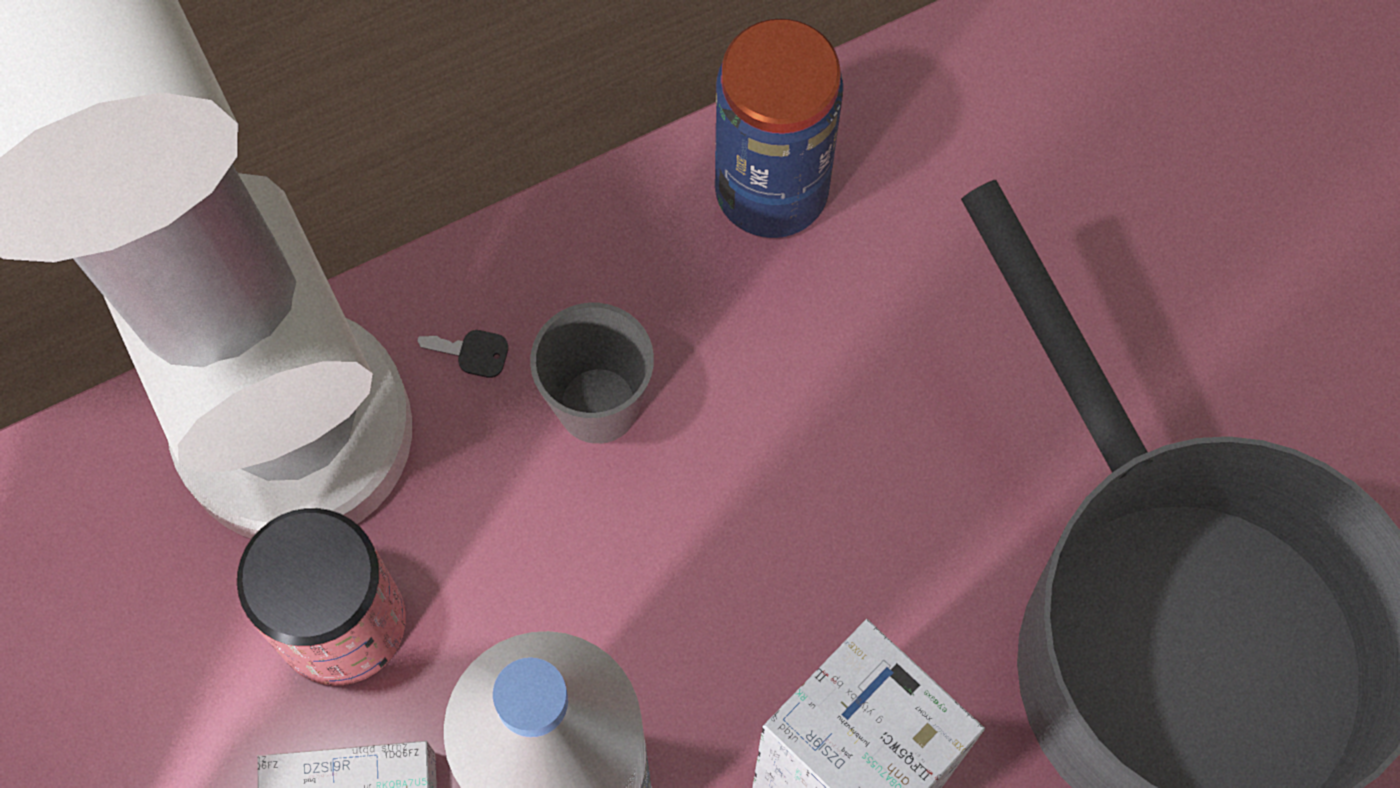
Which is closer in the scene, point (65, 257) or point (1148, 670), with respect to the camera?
point (65, 257)

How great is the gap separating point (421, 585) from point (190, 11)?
1.05m

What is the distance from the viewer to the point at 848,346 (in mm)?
1220

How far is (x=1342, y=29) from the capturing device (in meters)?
1.29

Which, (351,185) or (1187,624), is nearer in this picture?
(1187,624)

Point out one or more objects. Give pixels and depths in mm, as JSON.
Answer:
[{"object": "key", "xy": [473, 351], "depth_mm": 1215}, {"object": "pot", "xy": [1201, 596], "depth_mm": 1165}]

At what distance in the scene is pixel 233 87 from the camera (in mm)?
2002

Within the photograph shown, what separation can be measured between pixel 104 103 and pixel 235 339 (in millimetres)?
262

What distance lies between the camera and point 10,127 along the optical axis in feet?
2.32

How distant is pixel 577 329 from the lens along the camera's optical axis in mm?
1164

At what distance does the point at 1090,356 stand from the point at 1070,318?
2.3cm

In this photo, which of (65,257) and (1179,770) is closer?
(65,257)

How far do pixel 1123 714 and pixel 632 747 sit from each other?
35.9cm

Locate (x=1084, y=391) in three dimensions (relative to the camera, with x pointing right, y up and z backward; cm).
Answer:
(20.3, 0.1, -108.2)

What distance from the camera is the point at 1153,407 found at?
1.21 metres

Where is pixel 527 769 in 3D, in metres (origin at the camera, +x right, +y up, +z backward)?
(-0.073, -0.159, -0.868)

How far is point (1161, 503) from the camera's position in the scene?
1175 mm

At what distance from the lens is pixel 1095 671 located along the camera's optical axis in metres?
1.15
